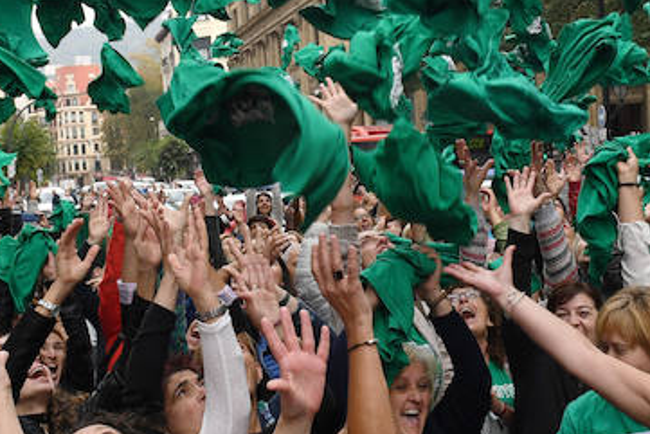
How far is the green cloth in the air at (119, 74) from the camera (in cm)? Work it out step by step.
Edges: (121, 53), (101, 112)
True size ≈ 21.1 cm
Size in the image = √((121 − 101)² + (112 − 53)²) = 62 px
Focal length ≈ 1130 px
Depth = focal length × true size / size in the image = 1130 × 21.1 / 62 = 384.6 cm
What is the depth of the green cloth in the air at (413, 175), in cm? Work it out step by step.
Edges: (377, 143), (469, 240)
True size ≈ 32.1 cm
Size in the image = √((469 − 377)² + (240 − 143)²) = 134 px
Depth = focal length × true size / size in the image = 1130 × 32.1 / 134 = 270.7 cm
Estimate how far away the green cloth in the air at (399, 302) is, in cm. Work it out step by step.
Edges: (421, 248), (387, 380)
True size ≈ 35.2 cm
Size in the image = √((421 − 387)² + (380 − 248)²) = 136 px
Depth = focal length × true size / size in the image = 1130 × 35.2 / 136 = 292.5 cm
